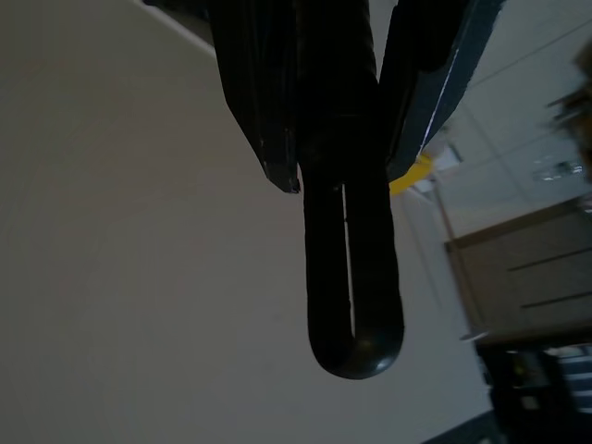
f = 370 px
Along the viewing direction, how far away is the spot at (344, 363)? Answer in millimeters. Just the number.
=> 72
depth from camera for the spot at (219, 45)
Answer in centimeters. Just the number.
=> 6.6
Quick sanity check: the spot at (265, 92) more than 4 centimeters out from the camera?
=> yep
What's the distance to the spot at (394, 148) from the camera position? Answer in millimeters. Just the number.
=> 84
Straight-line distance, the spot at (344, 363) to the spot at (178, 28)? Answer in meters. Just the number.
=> 0.799
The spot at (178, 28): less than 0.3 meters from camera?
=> nope
